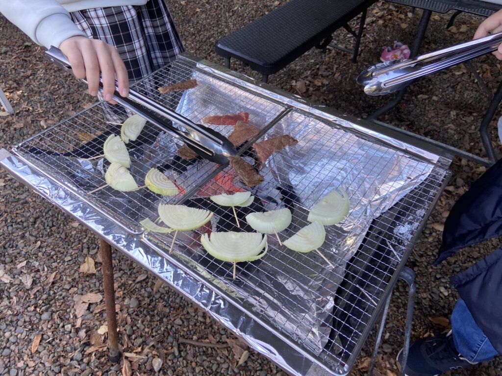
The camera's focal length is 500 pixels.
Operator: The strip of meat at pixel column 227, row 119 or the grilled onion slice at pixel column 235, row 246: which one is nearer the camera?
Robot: The grilled onion slice.
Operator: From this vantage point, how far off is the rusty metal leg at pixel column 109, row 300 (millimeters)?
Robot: Approximately 825 mm.
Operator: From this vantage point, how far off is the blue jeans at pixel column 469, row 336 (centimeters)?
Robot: The camera is 80.5 cm from the blue jeans at pixel column 469, row 336.
